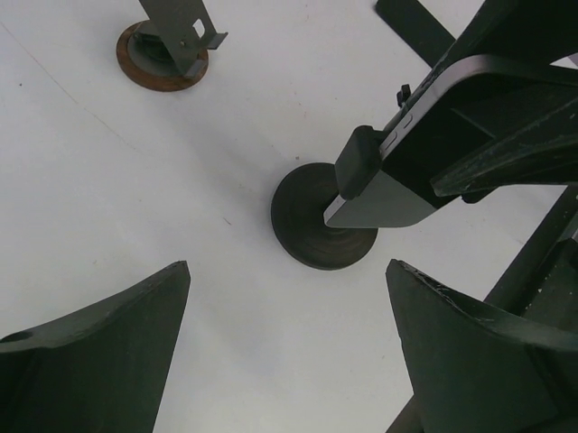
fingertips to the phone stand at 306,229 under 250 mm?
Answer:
yep
